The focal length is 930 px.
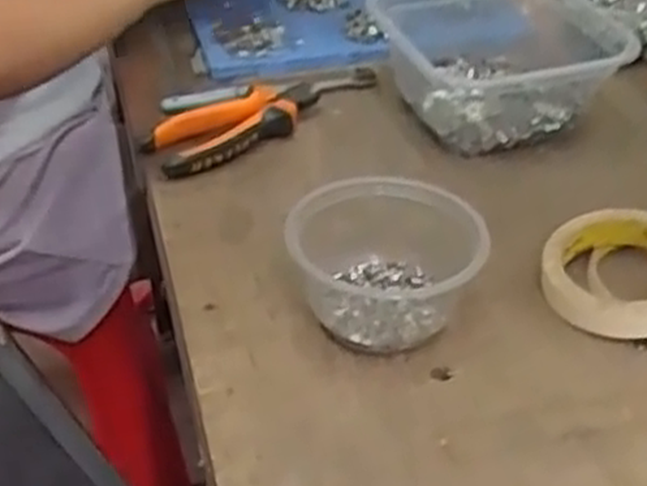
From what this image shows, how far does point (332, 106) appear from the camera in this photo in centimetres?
75.5

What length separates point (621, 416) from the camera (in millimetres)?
503

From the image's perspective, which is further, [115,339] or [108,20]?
[115,339]

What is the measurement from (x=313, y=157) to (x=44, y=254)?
364 mm

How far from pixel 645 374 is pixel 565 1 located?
1.394 feet

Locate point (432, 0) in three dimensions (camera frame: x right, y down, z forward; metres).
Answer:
(0.093, -0.205, 0.798)

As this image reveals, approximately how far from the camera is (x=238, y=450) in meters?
0.486

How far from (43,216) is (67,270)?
0.196 feet

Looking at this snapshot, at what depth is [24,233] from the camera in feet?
2.991

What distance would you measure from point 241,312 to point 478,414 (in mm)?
161

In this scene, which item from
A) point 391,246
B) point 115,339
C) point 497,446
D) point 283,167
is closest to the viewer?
point 497,446

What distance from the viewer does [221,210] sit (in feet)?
2.113

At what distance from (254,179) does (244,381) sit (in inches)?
7.47

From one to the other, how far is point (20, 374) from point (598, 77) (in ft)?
1.678

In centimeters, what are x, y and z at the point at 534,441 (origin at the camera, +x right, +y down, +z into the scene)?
(11.3, 10.6, 48.9)

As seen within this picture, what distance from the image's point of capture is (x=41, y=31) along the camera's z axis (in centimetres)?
73.8

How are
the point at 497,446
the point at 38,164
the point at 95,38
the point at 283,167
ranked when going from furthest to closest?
the point at 38,164, the point at 95,38, the point at 283,167, the point at 497,446

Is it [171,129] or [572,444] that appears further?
[171,129]

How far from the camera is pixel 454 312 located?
1.830 feet

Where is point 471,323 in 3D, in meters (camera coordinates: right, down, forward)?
(0.090, 0.049, 0.557)

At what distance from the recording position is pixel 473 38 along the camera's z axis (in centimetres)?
87.5

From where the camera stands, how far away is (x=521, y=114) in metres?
0.704

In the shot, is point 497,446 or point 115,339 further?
point 115,339
